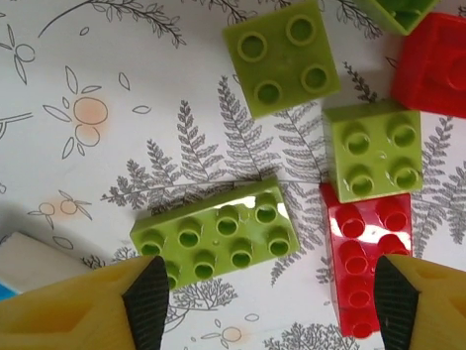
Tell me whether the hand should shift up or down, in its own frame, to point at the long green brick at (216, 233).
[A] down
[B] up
A

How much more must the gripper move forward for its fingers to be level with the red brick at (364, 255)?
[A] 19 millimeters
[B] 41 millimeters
B

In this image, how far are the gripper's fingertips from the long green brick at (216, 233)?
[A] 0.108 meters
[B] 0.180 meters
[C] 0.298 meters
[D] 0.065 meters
D

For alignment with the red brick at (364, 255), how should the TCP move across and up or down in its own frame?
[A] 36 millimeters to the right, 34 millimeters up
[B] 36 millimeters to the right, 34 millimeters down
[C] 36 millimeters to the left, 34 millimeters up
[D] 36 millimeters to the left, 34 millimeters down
B

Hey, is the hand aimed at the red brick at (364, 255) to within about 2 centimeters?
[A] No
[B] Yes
A

